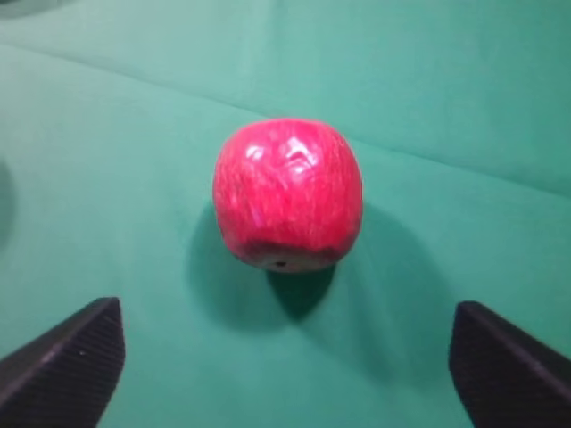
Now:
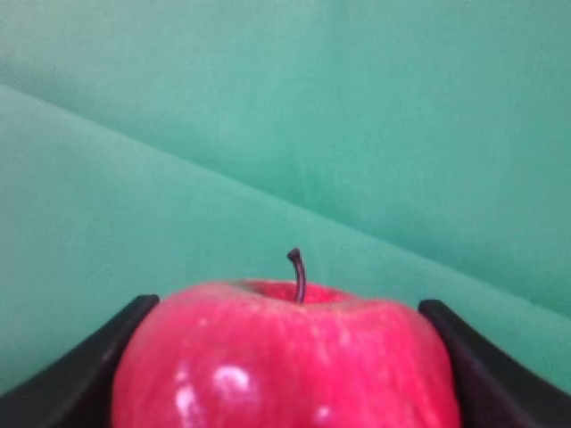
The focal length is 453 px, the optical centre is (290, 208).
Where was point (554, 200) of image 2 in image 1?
[409, 74]
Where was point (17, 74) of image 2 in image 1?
[76, 13]
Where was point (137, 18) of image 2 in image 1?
out of view
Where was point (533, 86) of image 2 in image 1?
[392, 15]
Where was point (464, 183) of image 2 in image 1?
[359, 67]
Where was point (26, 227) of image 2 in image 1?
[81, 105]
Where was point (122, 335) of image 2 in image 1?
on the gripper
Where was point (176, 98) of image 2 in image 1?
[182, 25]
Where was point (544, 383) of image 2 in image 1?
on the gripper
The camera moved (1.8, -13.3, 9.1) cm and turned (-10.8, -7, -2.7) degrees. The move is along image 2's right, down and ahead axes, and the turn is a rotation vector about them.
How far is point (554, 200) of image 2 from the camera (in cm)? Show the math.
Same point in image 1: (409, 74)
Lens distortion: too large to triangulate
Depth: about 17.3 cm
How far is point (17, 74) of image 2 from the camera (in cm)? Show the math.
Same point in image 1: (76, 13)
Lens distortion: small
Without the rotation = (76, 13) rotated by (10.8, 7, 2.7) degrees = (133, -95)
Shift in y = -95 - 74 = -169 px
Pixels from centre = -95 - 208 = -303 px
Depth = (focal length * move down - pixels from centre * move ahead) / shift = (453 * (-13.3) - (-303) * 9.1) / (-169) = (-6024.9 - (-2757.3)) / (-169) = -3267.6 / (-169) = 19.3 cm
